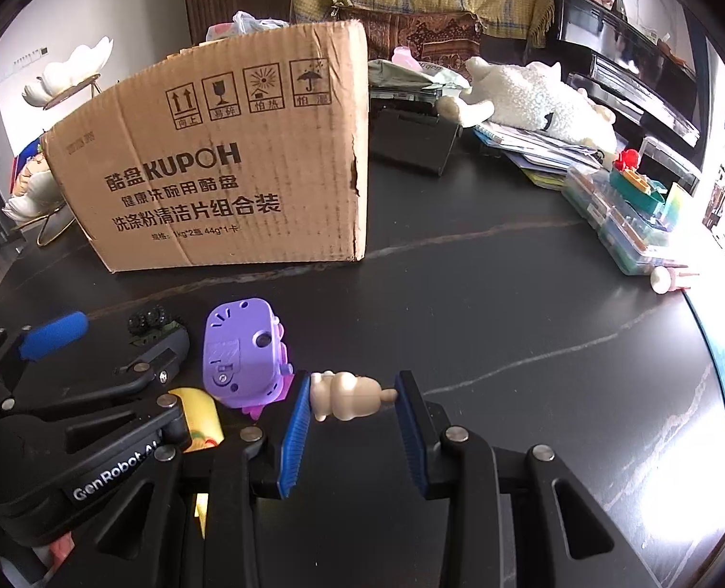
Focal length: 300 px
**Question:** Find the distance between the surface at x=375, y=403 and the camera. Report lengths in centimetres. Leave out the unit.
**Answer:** 10.9

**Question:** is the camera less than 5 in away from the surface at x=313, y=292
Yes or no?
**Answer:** No

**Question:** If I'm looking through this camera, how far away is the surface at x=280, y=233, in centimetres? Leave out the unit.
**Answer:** 17.7

